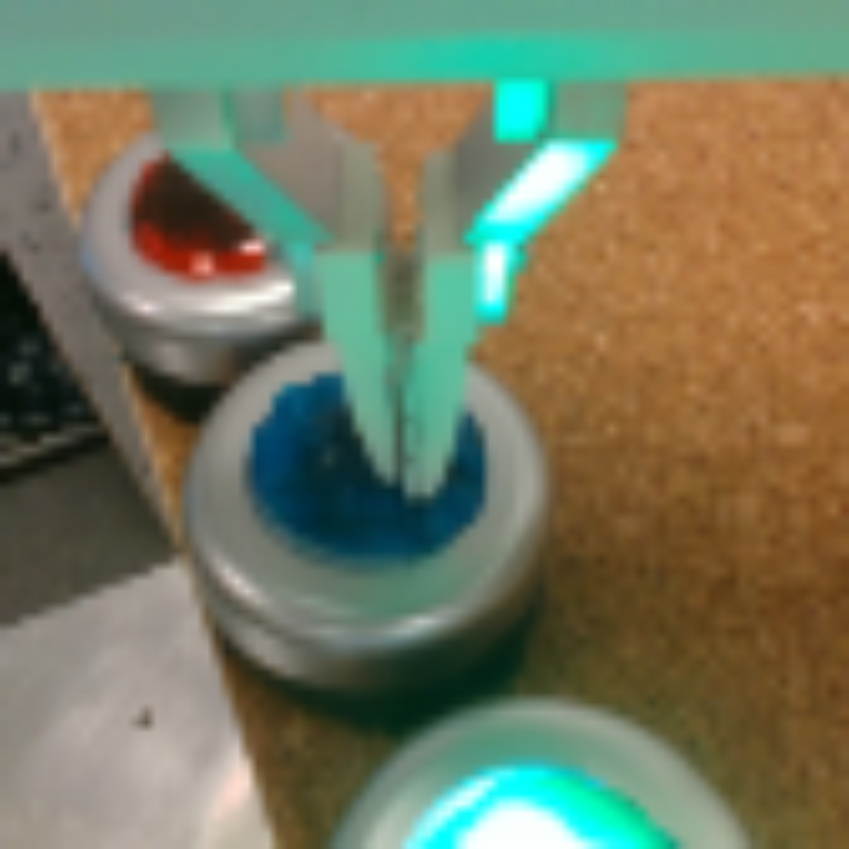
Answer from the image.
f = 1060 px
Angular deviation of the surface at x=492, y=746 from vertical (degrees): 76
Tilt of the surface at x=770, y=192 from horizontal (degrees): 0
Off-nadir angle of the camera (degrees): 34
